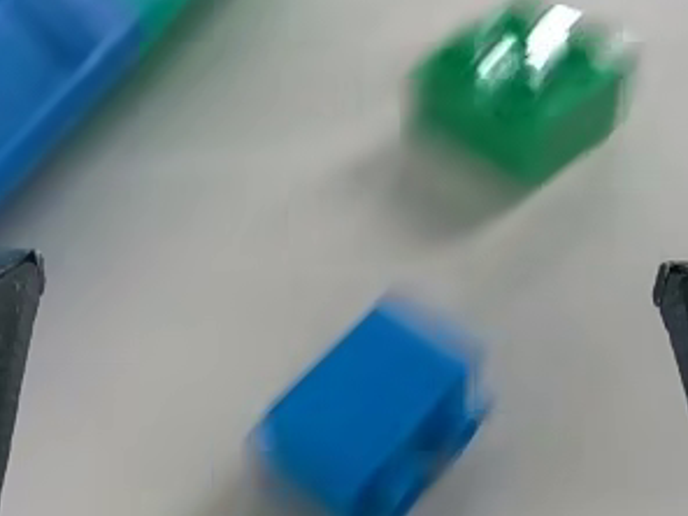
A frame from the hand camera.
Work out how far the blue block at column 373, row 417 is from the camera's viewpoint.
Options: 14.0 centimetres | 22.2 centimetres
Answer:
14.0 centimetres
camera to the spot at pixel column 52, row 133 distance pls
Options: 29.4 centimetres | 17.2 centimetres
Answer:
17.2 centimetres
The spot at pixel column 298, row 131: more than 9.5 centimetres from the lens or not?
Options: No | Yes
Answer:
Yes
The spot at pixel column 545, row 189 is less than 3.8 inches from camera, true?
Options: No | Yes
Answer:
No
